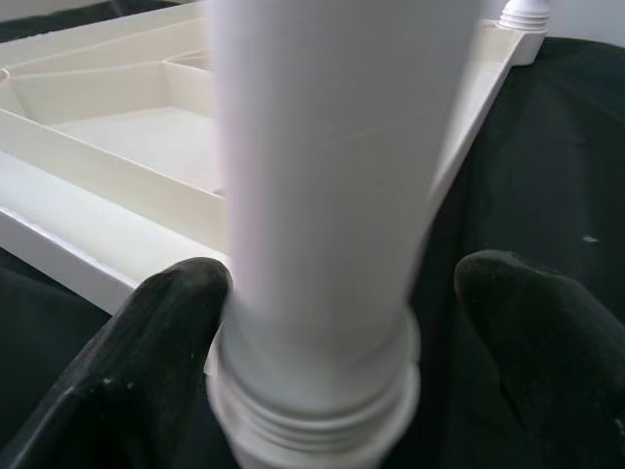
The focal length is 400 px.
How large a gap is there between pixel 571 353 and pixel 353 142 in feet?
0.159

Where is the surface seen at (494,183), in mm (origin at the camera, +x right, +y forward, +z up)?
(116, 251, 30)

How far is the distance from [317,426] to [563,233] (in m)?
0.197

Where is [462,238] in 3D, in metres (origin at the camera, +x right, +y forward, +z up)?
(0.078, 0.205, -0.004)

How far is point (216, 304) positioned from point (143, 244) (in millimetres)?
84

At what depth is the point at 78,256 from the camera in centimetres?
13.5

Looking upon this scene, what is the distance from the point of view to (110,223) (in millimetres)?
155

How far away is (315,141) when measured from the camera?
0.059 metres

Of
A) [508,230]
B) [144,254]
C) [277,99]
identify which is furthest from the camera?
[508,230]

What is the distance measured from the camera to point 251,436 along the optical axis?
0.267ft

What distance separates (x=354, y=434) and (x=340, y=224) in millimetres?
46

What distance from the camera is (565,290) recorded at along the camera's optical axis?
7.0cm

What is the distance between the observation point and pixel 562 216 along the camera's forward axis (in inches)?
8.91

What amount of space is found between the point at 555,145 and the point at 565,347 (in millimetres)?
292

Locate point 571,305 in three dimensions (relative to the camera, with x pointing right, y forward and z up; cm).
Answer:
(4.4, 6.7, -1.3)

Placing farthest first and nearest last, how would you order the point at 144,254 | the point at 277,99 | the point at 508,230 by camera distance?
the point at 508,230, the point at 144,254, the point at 277,99

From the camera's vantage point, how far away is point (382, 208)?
0.227 feet

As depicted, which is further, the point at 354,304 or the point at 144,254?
the point at 144,254

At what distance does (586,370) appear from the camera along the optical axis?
0.197 feet

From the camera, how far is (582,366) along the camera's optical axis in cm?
6.1

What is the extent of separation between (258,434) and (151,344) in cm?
3.3

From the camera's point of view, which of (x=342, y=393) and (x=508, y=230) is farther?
(x=508, y=230)

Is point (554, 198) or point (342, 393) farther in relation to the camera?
point (554, 198)
